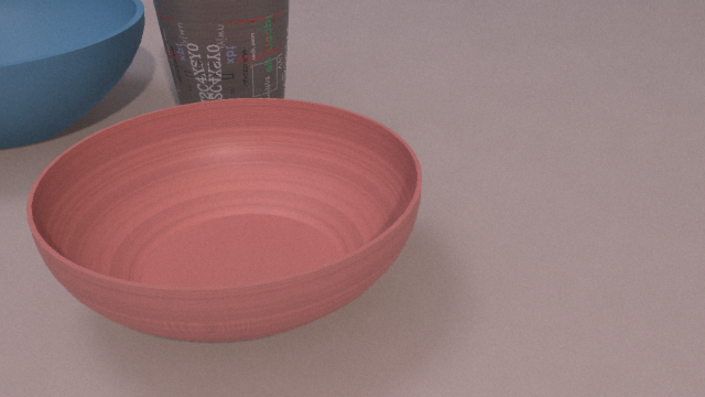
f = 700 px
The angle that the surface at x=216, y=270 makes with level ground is 0°.
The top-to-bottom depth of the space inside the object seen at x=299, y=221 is 5.1cm.
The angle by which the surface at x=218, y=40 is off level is 85°.
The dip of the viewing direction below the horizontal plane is 31°.
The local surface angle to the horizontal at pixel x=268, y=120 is 81°.
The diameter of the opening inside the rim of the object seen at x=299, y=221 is 16.3cm.
